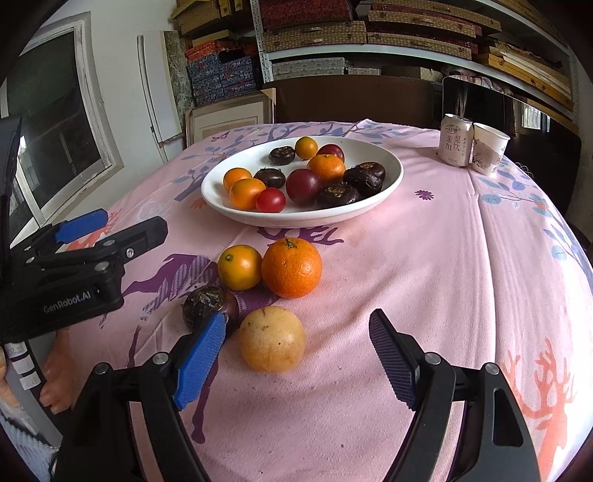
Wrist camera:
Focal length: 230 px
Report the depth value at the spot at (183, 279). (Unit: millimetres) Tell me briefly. About 200 mm.
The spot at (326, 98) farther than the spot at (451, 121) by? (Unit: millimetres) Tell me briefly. About 687 mm further away.
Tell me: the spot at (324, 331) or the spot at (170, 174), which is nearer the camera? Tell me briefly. The spot at (324, 331) is in front.
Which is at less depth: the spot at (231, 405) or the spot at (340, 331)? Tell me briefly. The spot at (231, 405), it seems.
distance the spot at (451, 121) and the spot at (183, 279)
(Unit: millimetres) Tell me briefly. Roughly 454 mm in a straight line.
